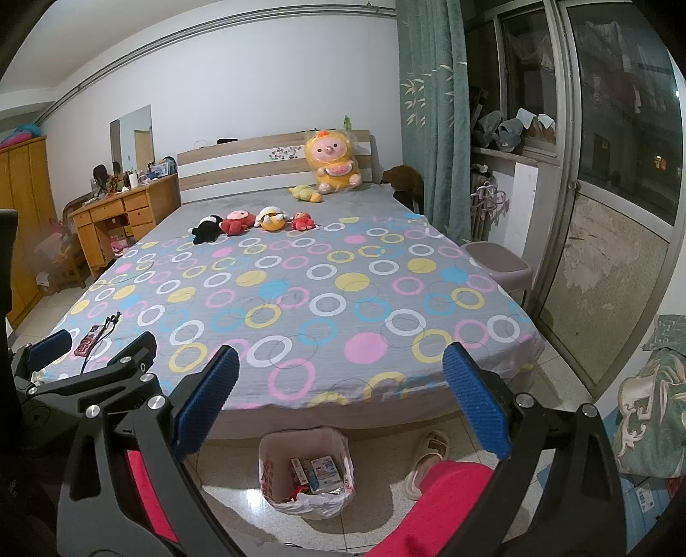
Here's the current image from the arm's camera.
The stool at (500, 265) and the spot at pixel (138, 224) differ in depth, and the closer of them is the stool at (500, 265).
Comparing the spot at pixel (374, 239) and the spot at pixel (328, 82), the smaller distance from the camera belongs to the spot at pixel (374, 239).
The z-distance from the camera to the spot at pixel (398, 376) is 51 cm.
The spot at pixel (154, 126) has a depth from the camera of 175 cm.
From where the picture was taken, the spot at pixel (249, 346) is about 60 cm away.
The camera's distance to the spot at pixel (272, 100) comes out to 187 cm.
